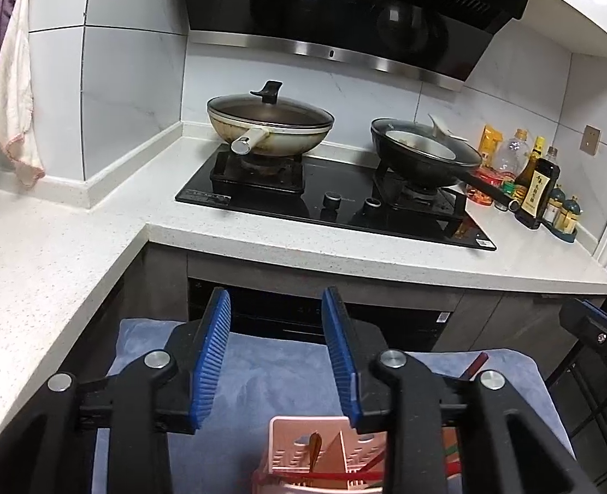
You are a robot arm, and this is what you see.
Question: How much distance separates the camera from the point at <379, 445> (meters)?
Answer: 0.279 m

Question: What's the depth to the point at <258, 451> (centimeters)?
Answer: 33.3 cm

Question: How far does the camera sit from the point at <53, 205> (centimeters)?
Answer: 54.1 cm

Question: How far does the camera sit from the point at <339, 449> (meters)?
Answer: 0.253 m

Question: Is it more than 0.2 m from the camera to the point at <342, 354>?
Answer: no

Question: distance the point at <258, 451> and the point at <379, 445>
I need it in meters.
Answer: 0.140 m

